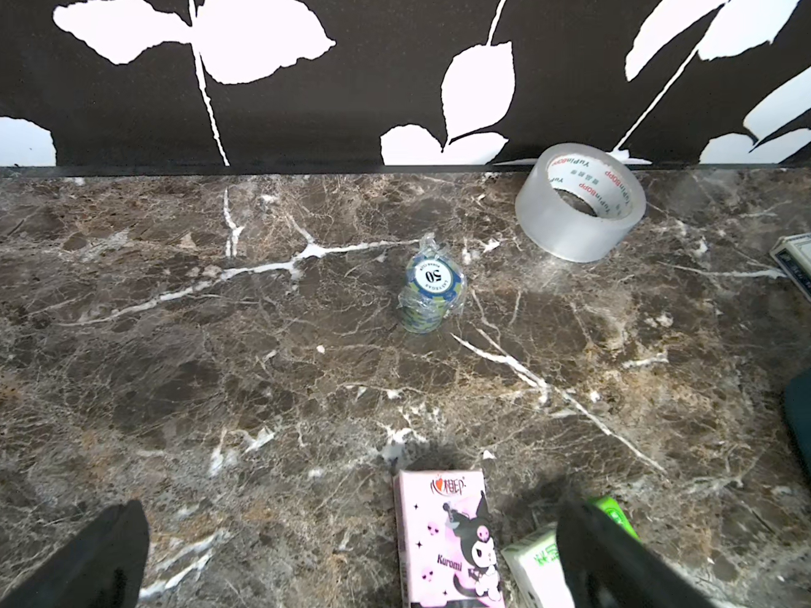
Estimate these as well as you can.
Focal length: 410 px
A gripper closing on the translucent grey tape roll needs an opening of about 0.094 m.
